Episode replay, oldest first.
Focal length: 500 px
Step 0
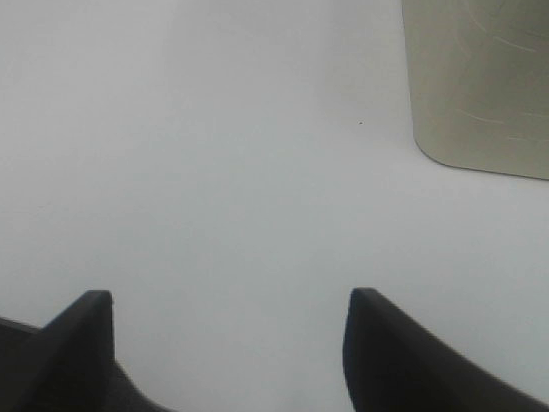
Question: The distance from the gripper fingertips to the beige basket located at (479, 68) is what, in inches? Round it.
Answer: 12

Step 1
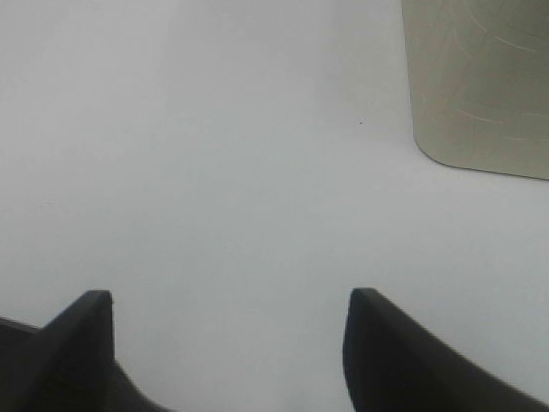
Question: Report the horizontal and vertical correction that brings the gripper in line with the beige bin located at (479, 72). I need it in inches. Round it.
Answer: 7 right and 1 up

